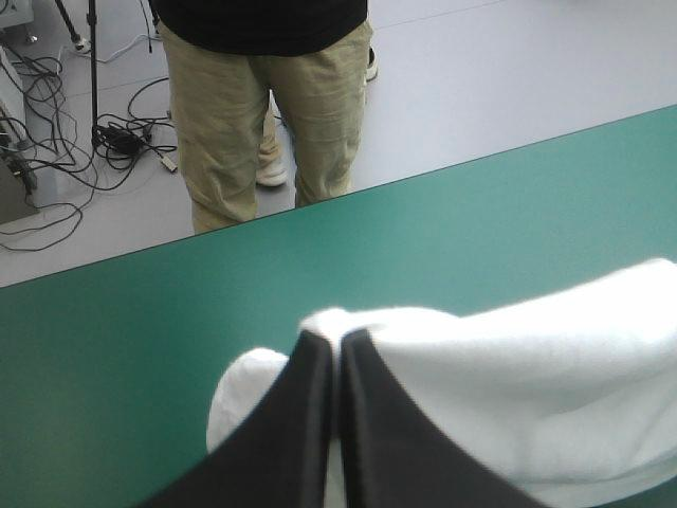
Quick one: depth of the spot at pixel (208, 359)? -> 54.1 cm
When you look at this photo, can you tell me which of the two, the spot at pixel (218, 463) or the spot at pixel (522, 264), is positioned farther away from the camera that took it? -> The spot at pixel (522, 264)
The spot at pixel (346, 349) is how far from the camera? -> 10.4 cm
